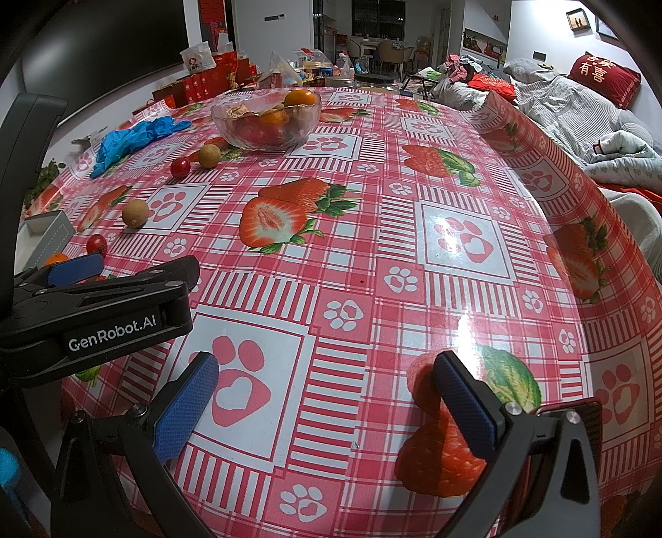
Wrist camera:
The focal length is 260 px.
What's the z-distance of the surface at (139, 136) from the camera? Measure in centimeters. 30.3 cm
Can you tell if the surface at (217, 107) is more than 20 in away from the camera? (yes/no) no
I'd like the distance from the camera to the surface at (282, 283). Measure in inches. 5.5 in
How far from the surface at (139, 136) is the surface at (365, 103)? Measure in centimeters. 40.6 cm
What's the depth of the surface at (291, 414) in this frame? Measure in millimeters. 99 mm
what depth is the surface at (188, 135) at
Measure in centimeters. 31.1 cm
